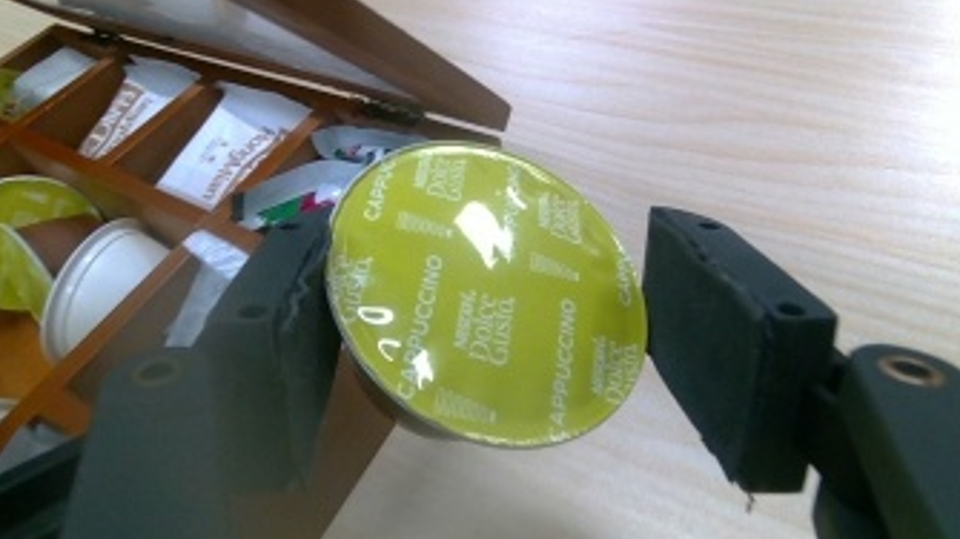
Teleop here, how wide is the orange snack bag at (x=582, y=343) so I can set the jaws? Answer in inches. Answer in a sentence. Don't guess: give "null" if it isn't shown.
null
Give a pixel on a green Cappuccino foil, and its distance along the optical axis in inches. Don't guess: give "null" if it isn't shown.
(x=485, y=291), 3.3 inches
